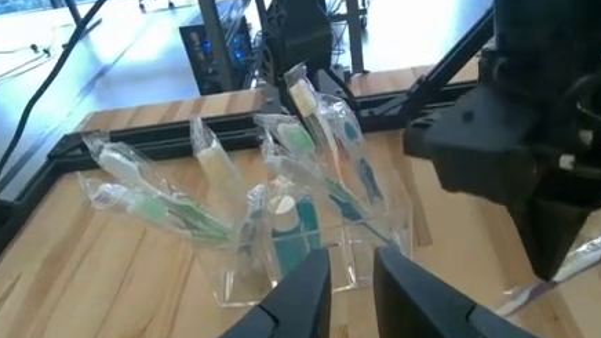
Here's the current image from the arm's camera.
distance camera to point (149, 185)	33 cm
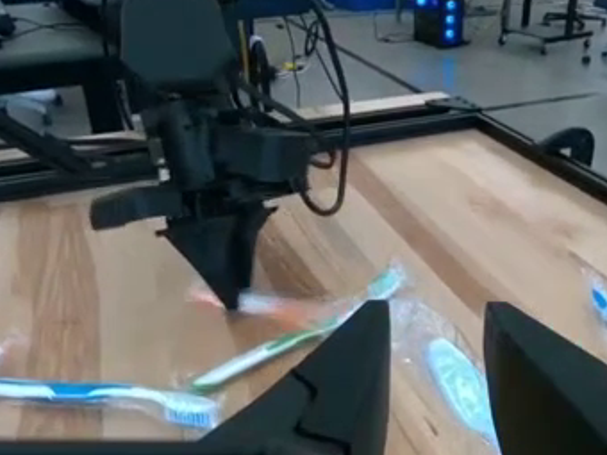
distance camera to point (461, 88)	382 cm
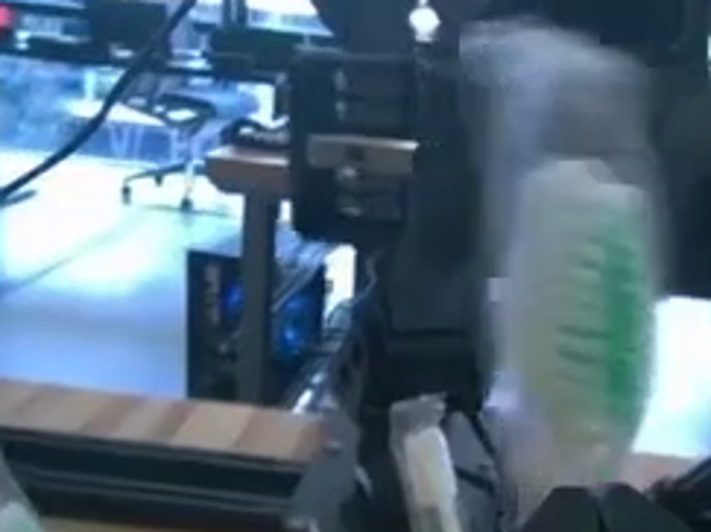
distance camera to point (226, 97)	424 cm
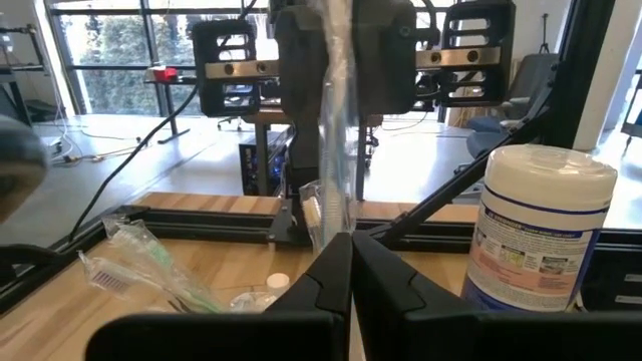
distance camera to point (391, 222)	58 cm
